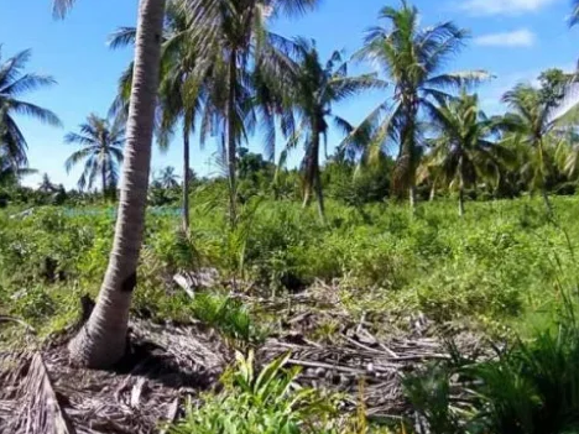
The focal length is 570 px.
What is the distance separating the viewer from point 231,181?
1337 centimetres

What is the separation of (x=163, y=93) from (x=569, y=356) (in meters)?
13.6

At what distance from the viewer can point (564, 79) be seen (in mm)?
22652

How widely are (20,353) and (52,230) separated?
7879 mm

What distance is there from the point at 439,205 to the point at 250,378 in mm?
23078

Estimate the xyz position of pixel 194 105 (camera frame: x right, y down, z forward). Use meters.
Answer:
(-2.68, -3.09, 15.33)

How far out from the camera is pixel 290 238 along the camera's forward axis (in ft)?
32.2

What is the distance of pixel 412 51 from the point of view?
72.7 ft

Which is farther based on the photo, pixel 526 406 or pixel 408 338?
pixel 408 338

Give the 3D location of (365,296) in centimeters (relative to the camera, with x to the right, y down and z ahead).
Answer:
(86, 96, 728)

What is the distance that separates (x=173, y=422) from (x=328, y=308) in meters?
3.25

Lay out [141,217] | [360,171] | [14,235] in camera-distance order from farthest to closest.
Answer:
[360,171] → [14,235] → [141,217]

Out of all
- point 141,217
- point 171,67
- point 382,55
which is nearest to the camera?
point 141,217

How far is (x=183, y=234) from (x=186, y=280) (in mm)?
2867

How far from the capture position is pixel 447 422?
3262 millimetres

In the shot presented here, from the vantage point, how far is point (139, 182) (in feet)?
14.3

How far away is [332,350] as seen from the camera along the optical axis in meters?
5.00

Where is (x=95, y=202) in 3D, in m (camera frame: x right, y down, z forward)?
(-11.84, -0.91, 32.85)

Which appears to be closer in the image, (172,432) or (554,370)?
(172,432)

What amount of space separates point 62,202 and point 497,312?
87.3 ft

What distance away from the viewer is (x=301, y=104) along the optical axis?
1744 centimetres

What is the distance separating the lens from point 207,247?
8.88 m

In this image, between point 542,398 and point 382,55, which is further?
point 382,55
